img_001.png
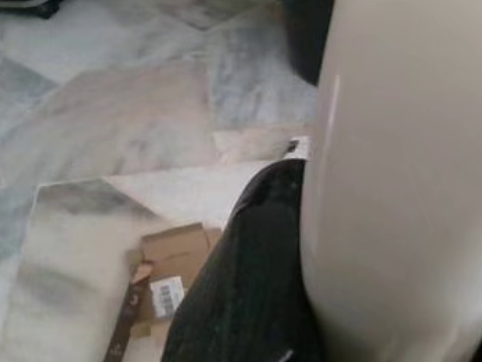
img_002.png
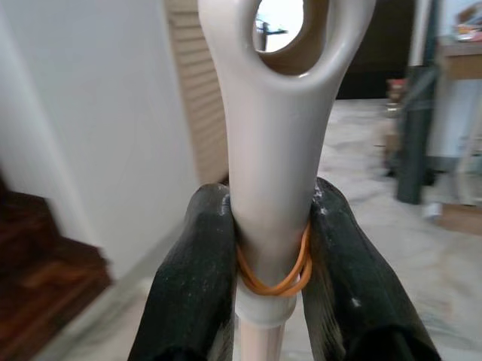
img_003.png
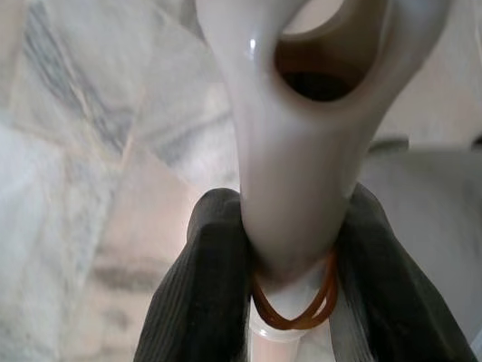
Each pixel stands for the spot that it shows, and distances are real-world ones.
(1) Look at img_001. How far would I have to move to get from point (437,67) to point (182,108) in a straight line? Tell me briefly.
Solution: Close to 1.100 m.
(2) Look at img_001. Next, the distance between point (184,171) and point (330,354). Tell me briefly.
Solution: Somewhere around 0.984 m.
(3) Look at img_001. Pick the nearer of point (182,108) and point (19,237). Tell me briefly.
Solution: Point (19,237) is closer.
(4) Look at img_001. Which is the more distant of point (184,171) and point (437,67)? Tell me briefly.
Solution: Point (184,171) lies farther out.
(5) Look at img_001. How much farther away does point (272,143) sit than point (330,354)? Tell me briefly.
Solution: Point (272,143) sits 1.000 m further back.
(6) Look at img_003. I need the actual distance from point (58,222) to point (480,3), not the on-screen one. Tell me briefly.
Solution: Roughly 0.797 m.
